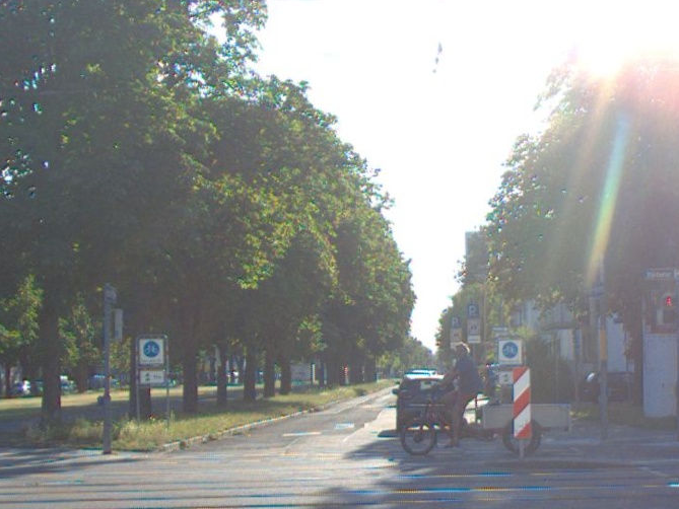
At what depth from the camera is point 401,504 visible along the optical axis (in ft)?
56.4

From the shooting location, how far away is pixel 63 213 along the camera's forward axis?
36.3 meters

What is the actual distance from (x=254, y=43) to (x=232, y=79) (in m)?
2.54

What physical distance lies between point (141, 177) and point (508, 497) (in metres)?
21.5

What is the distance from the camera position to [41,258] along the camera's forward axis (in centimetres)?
3672

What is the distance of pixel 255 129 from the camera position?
46.9m

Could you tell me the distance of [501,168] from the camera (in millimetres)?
56617

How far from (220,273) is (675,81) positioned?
26.6 metres

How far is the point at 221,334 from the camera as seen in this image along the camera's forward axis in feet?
233

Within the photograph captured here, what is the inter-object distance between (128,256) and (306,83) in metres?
11.4

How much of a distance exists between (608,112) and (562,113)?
99.6 inches

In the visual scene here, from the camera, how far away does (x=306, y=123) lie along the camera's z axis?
166ft

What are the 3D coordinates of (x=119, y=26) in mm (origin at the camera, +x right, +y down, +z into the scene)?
(-4846, -4791, 37720)

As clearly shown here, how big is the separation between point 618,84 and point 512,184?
12.0 m

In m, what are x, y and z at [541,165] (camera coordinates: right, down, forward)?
(6.24, -2.63, 50.69)

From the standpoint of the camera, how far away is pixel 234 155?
1819 inches

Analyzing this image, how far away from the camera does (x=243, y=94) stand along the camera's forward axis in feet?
171

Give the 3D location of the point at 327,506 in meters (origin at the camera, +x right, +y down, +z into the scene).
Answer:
(-0.13, 2.54, 17.33)
